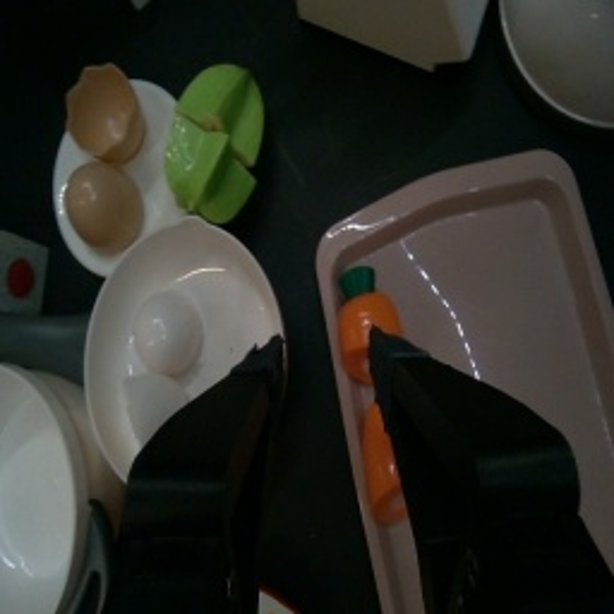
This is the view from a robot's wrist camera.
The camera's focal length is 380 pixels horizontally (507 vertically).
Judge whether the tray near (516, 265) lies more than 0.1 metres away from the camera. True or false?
True
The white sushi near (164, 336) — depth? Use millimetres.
Approximately 233 millimetres
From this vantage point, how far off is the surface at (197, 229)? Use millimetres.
Approximately 234 millimetres
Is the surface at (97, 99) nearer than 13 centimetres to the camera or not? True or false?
False
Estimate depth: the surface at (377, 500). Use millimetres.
Approximately 190 millimetres
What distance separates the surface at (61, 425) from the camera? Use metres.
Approximately 0.204 metres
